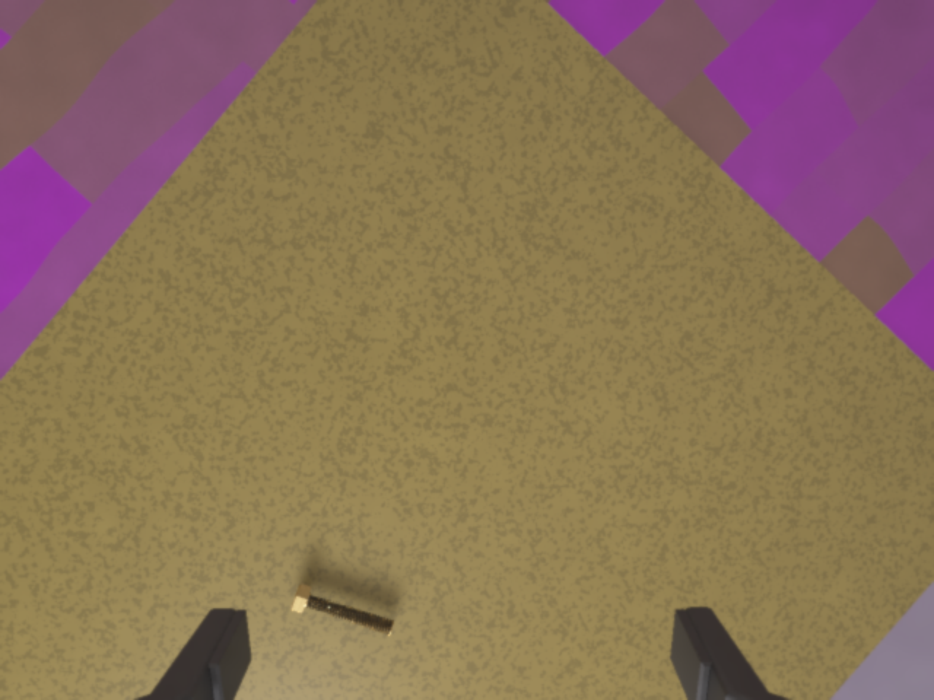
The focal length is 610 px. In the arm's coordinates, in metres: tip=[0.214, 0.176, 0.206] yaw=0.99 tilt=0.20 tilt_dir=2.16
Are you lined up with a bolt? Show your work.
Bolt: pixel (340, 611)
Going straight down, the gripper lands at: (441, 477)
Gap right in the image ≈ -0.038 m
Gap up in the image ≈ -0.048 m
Image right, in the arm's axes = (cos(yaw), sin(yaw)) = (cos(0.99), sin(0.99)) = (0.549, 0.836)
Image up, in the arm's axes = (-sin(yaw), cos(yaw)) = (-0.836, 0.549)
Move = gap right * image right + gap up * image up = -0.038 * (0.549, 0.836) + (-0.048) * (-0.836, 0.549) = (0.019, -0.058) m
Target = tip + move = (0.214, 0.176) + (0.019, -0.058) = (0.233, 0.118) m
Distance to move = sqrt(0.019^2 + (-0.058)^2) = 0.061 m
Lined up (within 0.02 m)? 0.061 >= 0.02, so no
